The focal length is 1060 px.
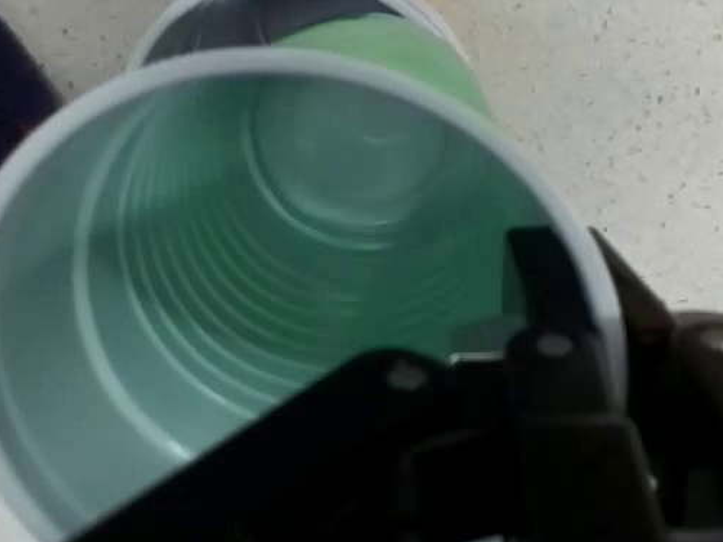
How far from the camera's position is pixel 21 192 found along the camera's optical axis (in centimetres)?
14.8

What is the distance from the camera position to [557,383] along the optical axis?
12.1cm

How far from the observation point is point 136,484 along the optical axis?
7.15 inches

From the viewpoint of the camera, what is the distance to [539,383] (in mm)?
120

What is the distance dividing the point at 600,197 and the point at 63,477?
0.947 ft

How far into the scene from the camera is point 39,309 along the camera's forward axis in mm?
171

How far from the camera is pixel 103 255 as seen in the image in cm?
18.7

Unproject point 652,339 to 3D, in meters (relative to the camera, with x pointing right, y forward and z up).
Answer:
(0.036, 0.132, -0.008)

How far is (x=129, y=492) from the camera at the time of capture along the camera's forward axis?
0.590 feet

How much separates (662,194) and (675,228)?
16 mm

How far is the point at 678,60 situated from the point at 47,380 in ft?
0.94

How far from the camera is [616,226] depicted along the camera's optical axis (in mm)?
420

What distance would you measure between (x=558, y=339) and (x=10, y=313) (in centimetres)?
8.4

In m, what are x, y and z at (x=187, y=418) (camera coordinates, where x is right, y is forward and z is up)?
(-0.032, 0.198, -0.027)

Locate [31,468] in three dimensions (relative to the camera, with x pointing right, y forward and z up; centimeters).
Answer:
(-5.0, 16.5, -3.0)

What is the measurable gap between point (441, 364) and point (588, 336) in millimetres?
21

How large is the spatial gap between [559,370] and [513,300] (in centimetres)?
3.0

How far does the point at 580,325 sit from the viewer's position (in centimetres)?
13.6
